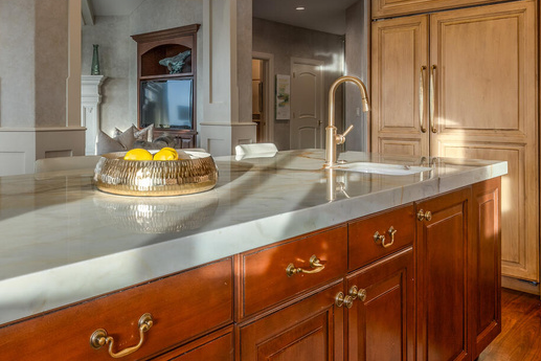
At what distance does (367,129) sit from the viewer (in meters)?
3.73

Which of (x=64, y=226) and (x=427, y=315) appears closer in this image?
(x=64, y=226)

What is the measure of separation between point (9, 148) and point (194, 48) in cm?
346

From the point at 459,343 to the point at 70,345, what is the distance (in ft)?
5.54

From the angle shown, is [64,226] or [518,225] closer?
[64,226]

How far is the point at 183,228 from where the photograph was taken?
929 mm

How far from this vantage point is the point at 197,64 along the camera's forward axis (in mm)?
6079

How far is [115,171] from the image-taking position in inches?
49.5

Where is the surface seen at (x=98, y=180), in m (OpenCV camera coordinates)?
(-0.46, 0.00, 1.30)

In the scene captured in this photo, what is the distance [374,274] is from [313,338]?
11.7 inches

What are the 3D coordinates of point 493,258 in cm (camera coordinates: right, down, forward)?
(91, 31, 233)

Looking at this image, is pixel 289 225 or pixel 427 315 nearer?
pixel 289 225

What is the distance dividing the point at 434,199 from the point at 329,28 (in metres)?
7.65

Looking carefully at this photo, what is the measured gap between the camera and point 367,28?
3878 mm

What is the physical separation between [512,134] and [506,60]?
0.45 metres

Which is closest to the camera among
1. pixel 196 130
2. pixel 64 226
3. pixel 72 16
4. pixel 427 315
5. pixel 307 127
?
pixel 64 226

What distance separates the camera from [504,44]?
3.21 m

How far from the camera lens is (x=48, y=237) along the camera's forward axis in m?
0.84

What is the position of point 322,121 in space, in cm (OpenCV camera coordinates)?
(89, -106, 909)

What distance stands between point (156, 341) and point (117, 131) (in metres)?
6.16

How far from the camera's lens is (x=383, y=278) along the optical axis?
152cm

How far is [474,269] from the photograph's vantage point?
2.13m

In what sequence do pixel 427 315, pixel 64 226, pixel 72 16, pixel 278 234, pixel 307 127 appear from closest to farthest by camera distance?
pixel 64 226, pixel 278 234, pixel 427 315, pixel 72 16, pixel 307 127
